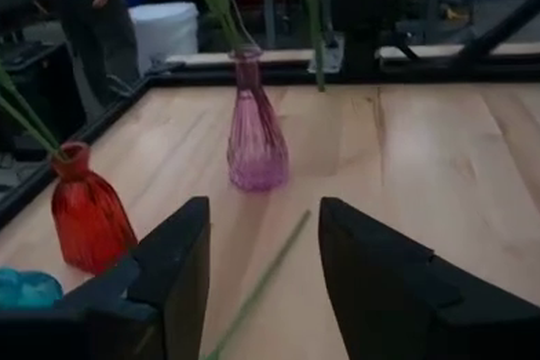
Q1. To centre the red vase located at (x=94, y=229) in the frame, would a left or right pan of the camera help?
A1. left

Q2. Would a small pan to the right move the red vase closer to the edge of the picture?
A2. yes

